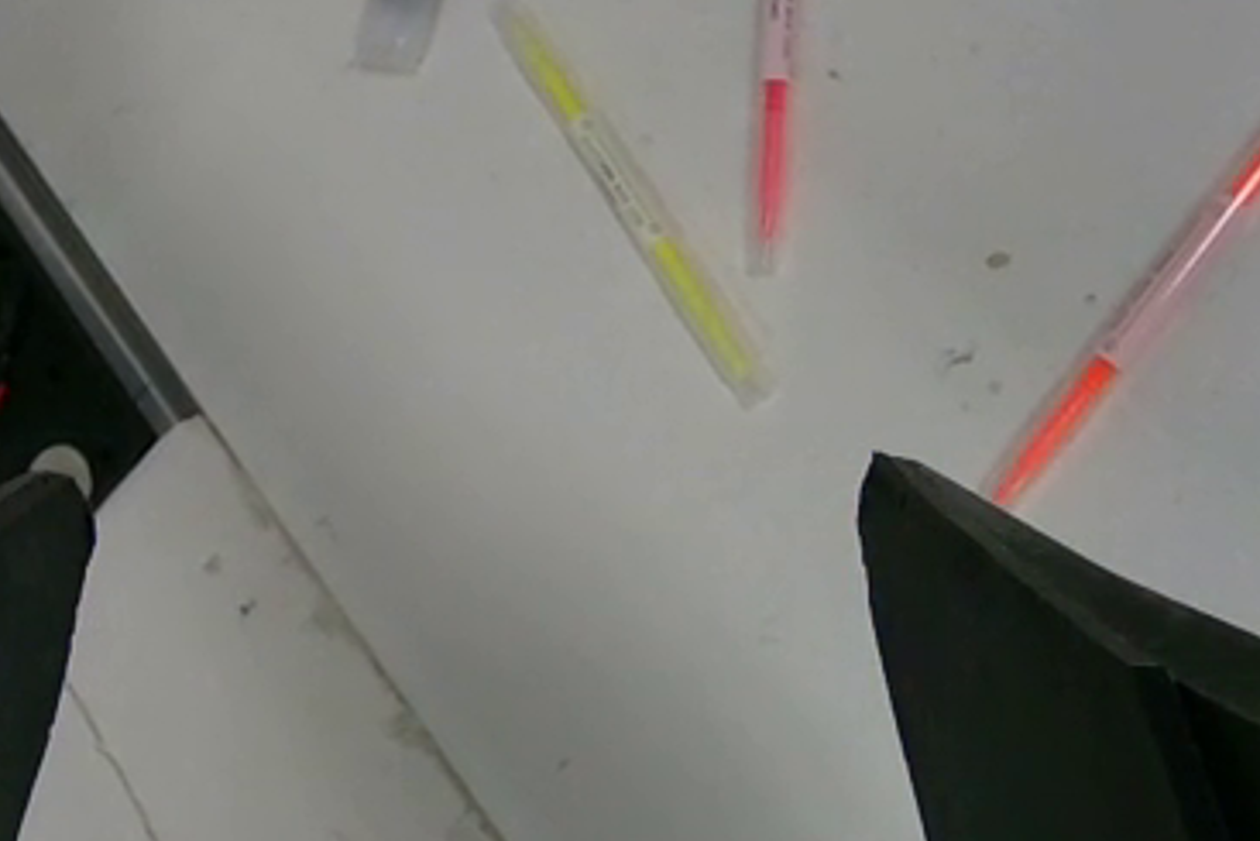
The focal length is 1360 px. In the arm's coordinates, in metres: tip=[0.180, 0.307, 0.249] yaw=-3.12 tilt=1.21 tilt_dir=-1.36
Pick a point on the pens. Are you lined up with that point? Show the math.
Pens: pixel (777, 5)
Going straight down, the gripper lands at: (896, 621)
Error right in the picture ≈ -0.014 m
Error up in the picture ≈ 0.169 m
Picture right, in the arm's axes = (cos(yaw), sin(yaw)) = (cos(-3.12), sin(-3.12)) = (-1.000, -0.022)
Picture up, in the arm's axes = (-sin(yaw), cos(yaw)) = (0.022, -1.000)
Move = error right × picture right + error up × picture up = -0.014 × (-1.000, -0.022) + 0.169 × (0.022, -1.000) = (0.018, -0.169) m
Target = tip + move = (0.180, 0.307) + (0.018, -0.169) = (0.198, 0.138) m
Distance to move = √(0.018² + (-0.169)²) = 0.170 m
Lined up (within 0.02 m)? 0.170 ≥ 0.02, so no
